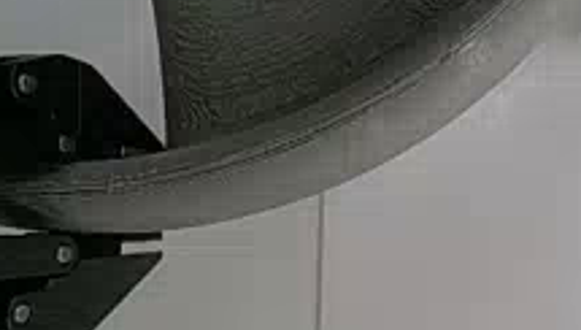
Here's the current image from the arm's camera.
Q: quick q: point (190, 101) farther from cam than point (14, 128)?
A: Yes.
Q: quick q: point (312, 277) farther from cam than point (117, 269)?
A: Yes.
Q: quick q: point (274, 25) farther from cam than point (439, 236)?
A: No.
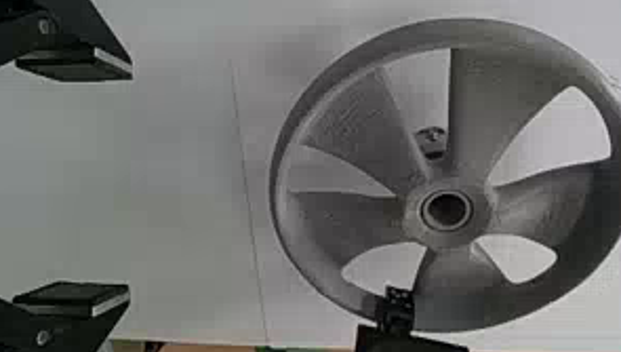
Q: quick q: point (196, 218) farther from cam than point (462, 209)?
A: Yes.
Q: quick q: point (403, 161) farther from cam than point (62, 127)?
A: No.
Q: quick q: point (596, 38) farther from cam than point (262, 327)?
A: No.
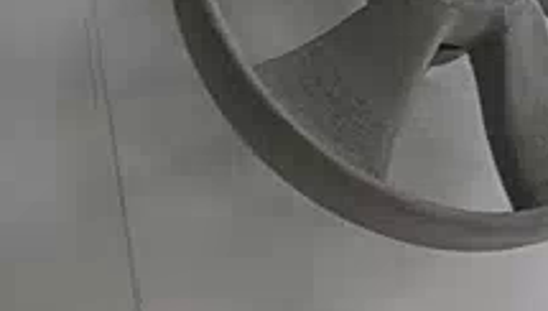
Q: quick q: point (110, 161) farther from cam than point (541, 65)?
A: Yes.
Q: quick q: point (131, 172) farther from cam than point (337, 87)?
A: Yes.
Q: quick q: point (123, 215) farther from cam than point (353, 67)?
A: Yes.
